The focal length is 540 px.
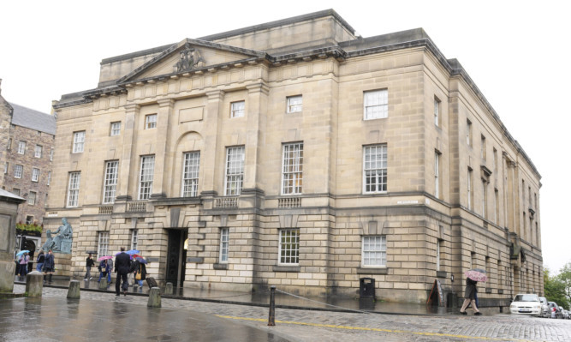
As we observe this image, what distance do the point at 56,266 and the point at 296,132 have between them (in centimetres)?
2133

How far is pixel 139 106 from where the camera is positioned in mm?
36750

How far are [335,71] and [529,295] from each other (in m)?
18.1

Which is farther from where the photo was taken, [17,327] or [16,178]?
[16,178]

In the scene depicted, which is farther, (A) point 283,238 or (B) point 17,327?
(A) point 283,238

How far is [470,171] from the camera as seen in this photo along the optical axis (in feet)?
116

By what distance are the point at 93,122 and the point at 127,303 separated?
76.9 ft

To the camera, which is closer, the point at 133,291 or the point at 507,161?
the point at 133,291

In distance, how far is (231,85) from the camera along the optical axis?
32844 mm

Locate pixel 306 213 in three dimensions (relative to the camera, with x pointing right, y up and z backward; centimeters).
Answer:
(117, -229, -2958)

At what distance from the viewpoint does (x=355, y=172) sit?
97.3ft

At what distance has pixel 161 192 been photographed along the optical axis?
33.8m

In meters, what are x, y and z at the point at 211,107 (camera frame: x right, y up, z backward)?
(-4.57, 3.89, -33.28)

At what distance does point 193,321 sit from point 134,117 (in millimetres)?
25249

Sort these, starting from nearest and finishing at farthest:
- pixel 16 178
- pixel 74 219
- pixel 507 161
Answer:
pixel 74 219
pixel 507 161
pixel 16 178

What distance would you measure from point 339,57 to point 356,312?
1546 centimetres

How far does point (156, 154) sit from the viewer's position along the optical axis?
3466cm

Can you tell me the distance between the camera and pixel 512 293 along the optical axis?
146 feet

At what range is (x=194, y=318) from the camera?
14.2m

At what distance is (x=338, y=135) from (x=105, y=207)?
17.3 m

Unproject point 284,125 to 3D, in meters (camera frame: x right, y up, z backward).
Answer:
(-0.05, 2.65, -31.61)

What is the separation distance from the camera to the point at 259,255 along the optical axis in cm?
3045

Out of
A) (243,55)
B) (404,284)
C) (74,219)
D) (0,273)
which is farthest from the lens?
(74,219)
